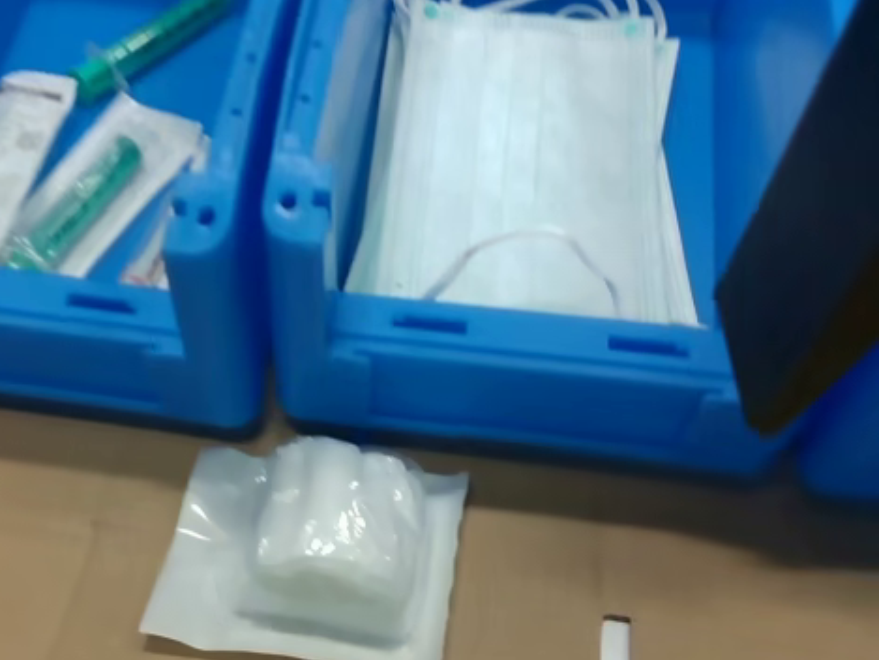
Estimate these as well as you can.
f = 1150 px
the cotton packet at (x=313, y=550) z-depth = 31 cm
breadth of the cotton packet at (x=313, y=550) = 8 cm
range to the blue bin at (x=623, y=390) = 32 cm
